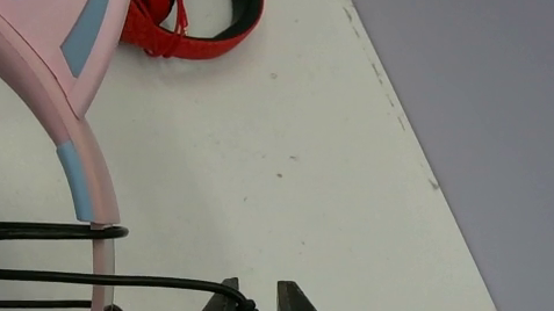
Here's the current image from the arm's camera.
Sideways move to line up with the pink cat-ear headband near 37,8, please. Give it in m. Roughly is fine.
For the pink cat-ear headband near 37,8: 0.06 meters left.

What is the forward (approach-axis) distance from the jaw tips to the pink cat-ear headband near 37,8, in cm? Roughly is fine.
4 centimeters more.

